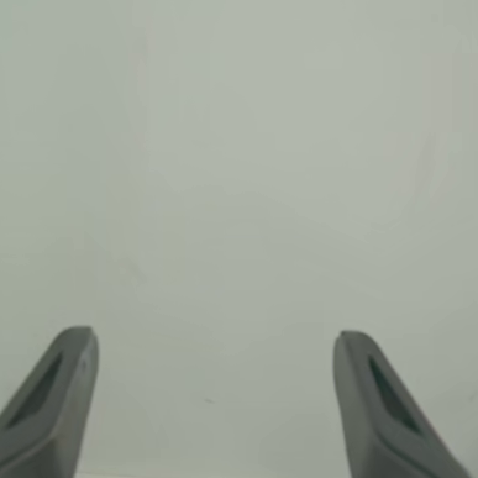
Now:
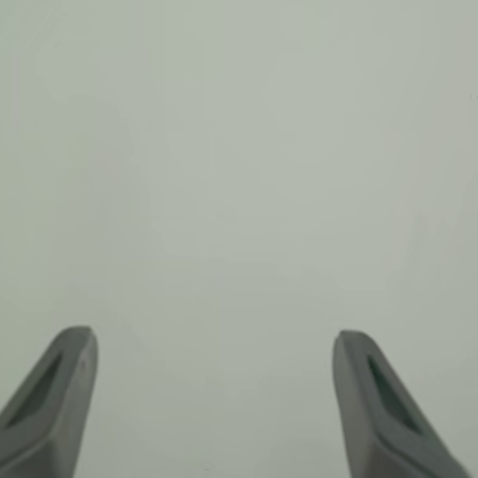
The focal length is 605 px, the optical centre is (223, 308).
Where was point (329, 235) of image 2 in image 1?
[327, 157]
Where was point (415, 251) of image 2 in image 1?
[415, 171]
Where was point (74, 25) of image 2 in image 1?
out of view
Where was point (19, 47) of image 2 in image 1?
out of view
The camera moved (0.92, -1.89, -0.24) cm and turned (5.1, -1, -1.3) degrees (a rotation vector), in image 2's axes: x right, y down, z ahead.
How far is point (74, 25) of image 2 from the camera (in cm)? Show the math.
Same point in image 1: out of view, so can't triangulate
Depth ~ 60.3 cm
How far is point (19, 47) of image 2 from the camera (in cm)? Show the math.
Same point in image 1: out of view, so can't triangulate
Depth ~ 62.4 cm
